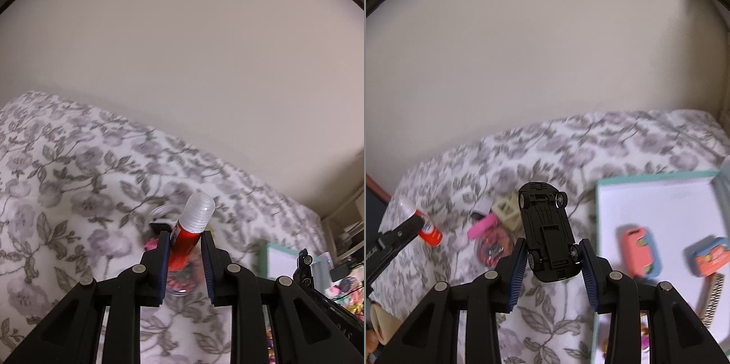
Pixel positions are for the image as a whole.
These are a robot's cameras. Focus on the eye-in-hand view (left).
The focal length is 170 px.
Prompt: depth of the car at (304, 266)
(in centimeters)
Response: ~13.9 cm

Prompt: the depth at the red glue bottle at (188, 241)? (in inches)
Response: ~4.4 in

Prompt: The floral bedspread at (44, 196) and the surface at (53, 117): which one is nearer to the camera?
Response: the floral bedspread at (44, 196)

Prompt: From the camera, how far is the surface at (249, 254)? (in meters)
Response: ~0.295 m

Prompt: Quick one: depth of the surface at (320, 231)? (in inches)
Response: ~17.8 in

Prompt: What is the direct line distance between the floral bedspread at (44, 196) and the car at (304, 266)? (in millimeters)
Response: ~384 mm

